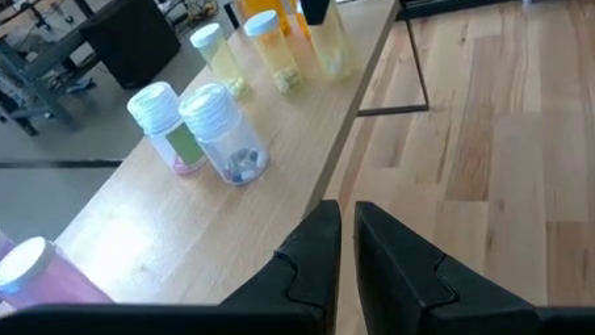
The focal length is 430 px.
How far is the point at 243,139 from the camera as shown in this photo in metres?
0.266

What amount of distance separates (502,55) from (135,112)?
1.401 feet

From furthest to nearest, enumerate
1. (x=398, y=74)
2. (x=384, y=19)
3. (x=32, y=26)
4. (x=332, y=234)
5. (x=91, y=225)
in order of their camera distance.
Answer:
(x=32, y=26), (x=398, y=74), (x=384, y=19), (x=91, y=225), (x=332, y=234)

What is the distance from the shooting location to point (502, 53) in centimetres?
50.3

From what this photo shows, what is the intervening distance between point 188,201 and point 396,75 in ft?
1.219

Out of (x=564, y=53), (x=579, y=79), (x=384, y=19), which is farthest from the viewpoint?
(x=564, y=53)

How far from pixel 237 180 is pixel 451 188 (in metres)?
0.216

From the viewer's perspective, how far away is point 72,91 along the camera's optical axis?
358.1 centimetres

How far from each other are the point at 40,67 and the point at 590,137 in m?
3.248

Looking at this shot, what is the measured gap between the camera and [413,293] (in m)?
0.063

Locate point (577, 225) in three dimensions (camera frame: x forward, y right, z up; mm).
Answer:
(319, 216, -45)

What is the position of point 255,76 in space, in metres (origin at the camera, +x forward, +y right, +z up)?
(0.381, -0.037, 0.082)

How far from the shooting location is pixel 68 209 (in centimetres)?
225.9

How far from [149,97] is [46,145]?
10.415 feet

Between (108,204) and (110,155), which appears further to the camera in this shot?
(110,155)

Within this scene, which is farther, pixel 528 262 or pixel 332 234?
pixel 528 262

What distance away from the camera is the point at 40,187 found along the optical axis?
100.80 inches

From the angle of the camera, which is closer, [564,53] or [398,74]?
[564,53]

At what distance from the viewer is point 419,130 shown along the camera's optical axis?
0.466 metres

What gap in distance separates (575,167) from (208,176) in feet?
1.006

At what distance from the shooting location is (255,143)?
0.901ft

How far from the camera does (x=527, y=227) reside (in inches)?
13.19

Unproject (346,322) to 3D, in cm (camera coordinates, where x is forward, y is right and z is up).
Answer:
(34.4, 3.9, -12.4)
